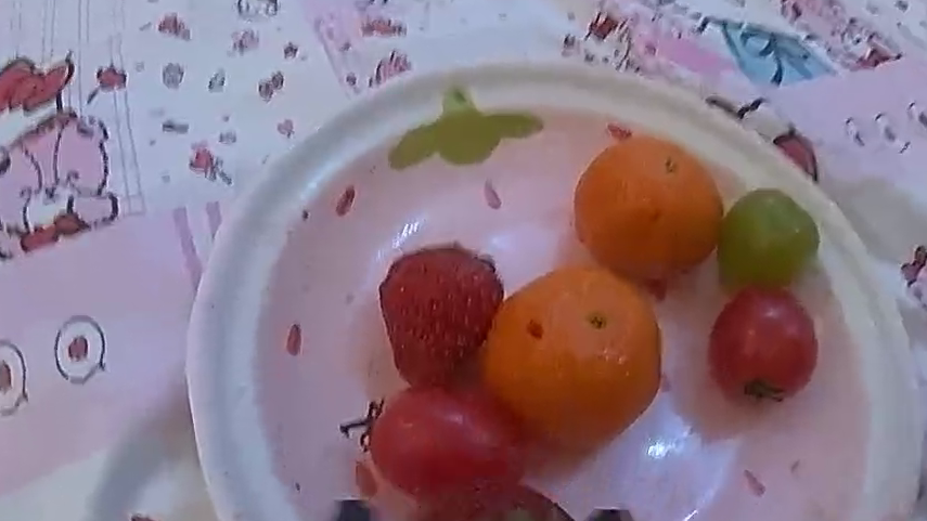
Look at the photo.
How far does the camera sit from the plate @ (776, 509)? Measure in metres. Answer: around 0.170m
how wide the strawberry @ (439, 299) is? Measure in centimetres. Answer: around 3.0cm
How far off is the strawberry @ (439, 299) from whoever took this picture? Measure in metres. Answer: around 0.161m
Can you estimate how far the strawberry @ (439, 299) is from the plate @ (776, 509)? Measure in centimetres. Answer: around 10.9cm
